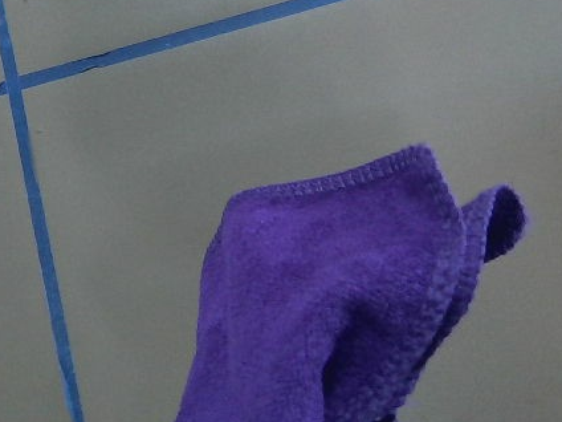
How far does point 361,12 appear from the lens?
41.0cm

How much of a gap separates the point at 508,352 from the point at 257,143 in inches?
8.12

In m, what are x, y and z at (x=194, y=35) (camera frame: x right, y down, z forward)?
(-0.060, -0.121, 0.414)

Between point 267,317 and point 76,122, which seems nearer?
point 267,317

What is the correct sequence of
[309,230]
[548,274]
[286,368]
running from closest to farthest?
[286,368], [309,230], [548,274]

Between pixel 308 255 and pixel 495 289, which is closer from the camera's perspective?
pixel 308 255

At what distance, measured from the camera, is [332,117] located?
16.09 inches

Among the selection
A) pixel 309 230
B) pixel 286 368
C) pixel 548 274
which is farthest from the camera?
pixel 548 274

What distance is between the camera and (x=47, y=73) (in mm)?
417

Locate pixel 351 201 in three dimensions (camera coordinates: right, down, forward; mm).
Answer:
(20, -3, 176)

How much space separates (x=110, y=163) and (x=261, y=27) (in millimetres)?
140

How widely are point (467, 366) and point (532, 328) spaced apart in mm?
47

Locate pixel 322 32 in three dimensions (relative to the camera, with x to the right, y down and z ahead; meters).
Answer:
(0.028, -0.121, 0.410)

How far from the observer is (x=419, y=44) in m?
0.408

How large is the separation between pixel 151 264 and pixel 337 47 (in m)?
0.192

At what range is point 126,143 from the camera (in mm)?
413

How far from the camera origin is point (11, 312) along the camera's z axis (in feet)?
1.354

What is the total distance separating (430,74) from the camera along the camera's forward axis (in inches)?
16.03

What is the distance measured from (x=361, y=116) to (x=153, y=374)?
22.0 centimetres

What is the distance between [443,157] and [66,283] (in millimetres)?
265

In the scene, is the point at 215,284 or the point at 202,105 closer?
the point at 215,284

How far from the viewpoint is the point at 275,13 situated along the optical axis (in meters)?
0.412

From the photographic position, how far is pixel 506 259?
40.2 cm
